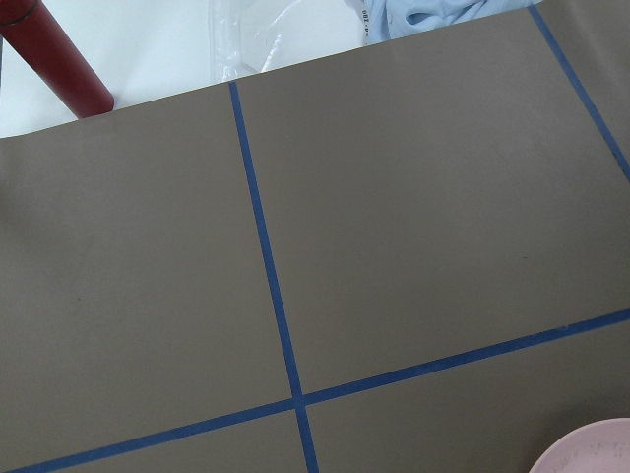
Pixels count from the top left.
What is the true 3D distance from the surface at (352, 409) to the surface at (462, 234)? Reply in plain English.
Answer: Best guess: 0.213 m.
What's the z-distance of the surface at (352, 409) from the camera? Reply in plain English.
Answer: Somewhere near 0.436 m.
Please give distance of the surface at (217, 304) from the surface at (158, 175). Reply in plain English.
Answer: I'd say 0.179 m.
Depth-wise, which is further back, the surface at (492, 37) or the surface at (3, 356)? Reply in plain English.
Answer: The surface at (492, 37).
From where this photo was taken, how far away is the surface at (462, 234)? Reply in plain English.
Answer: Depth: 0.488 m.
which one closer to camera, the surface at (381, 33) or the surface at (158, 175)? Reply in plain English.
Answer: Pretty sure it's the surface at (158, 175).
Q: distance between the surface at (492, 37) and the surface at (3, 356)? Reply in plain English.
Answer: Estimated: 0.679 m.
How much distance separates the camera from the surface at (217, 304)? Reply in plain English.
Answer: The depth is 0.485 m.
